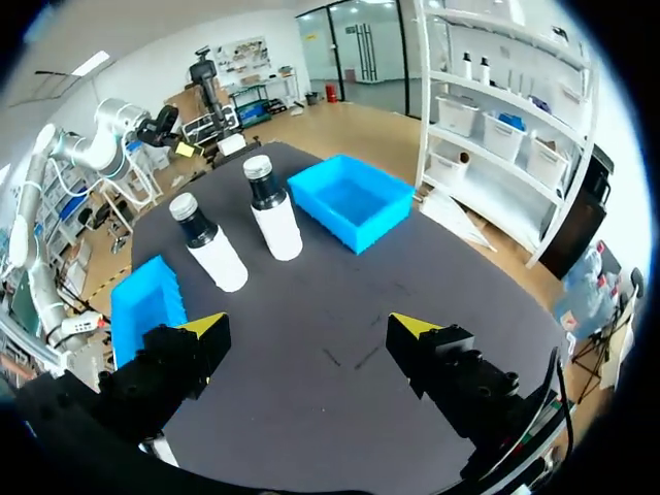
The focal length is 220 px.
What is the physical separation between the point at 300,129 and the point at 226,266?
10.110ft

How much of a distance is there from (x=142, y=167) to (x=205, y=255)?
281.6 centimetres

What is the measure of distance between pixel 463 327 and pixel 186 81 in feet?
14.902

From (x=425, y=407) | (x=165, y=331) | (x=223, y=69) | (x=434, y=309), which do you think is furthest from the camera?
(x=223, y=69)

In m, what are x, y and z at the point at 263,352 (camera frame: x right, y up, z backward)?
(-0.084, -0.172, -0.300)

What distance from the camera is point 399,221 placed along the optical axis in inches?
16.98

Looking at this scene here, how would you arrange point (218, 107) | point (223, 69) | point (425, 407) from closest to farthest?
1. point (425, 407)
2. point (218, 107)
3. point (223, 69)

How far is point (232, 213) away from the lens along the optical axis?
0.542 metres

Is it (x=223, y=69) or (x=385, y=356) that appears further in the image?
(x=223, y=69)

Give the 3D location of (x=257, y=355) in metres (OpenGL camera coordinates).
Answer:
(-0.094, -0.177, -0.297)

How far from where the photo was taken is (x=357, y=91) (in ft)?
11.088

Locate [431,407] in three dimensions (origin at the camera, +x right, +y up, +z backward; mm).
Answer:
(159, -233, -206)

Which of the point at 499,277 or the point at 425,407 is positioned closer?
the point at 425,407

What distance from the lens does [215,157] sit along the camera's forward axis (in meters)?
2.500

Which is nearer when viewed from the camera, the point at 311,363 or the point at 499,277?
the point at 311,363

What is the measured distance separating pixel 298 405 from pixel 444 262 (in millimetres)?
346

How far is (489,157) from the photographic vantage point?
93.6 cm

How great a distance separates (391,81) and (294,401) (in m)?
4.000

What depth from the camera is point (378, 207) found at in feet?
1.558

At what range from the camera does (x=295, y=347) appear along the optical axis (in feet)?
0.993

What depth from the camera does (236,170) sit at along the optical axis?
2.316ft

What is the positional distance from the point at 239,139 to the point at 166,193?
3.999 feet

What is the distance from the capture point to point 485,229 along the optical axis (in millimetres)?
1220
